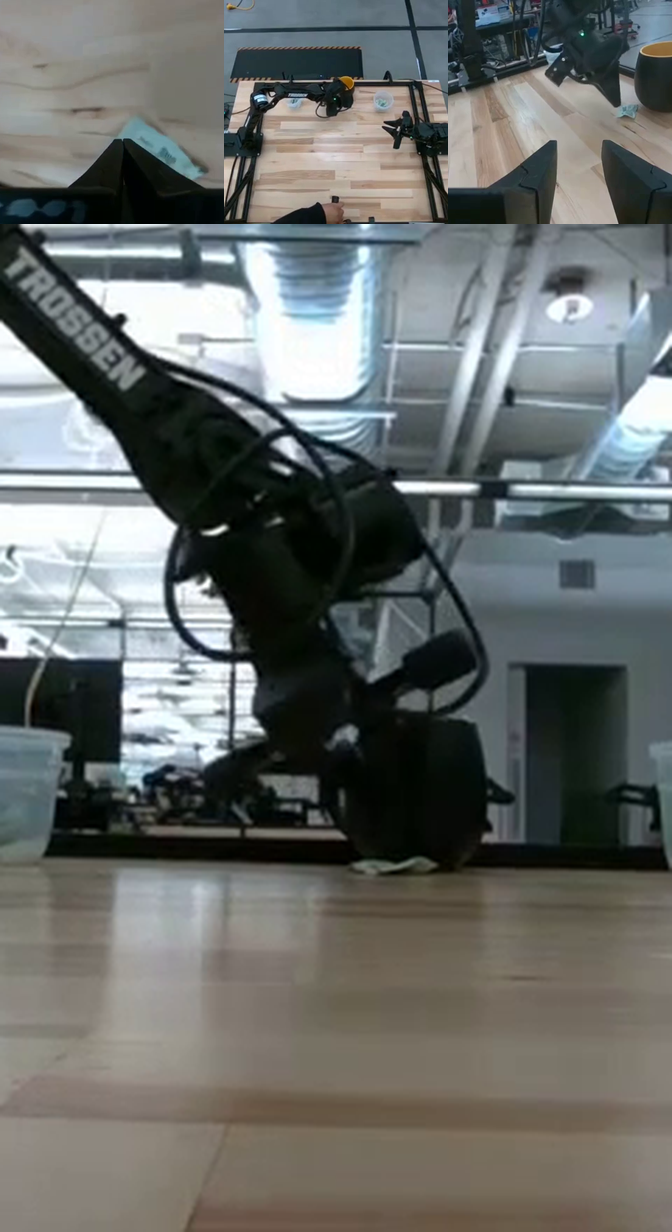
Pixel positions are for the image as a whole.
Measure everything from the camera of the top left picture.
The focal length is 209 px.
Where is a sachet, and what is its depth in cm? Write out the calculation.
Pixel: (130, 131)
Opposite edges: (124, 125), (202, 169)
Apparent span = √((202 - 124)² + (169 - 125)²) = 90 px
Physical span ≈ 5.4 cm
Distance from the camera = focal length · physical span / apparent span = 209 · 5.4 / 90 = 12.5 cm
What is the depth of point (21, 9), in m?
0.120
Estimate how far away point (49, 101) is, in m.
0.157
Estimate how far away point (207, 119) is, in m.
0.107
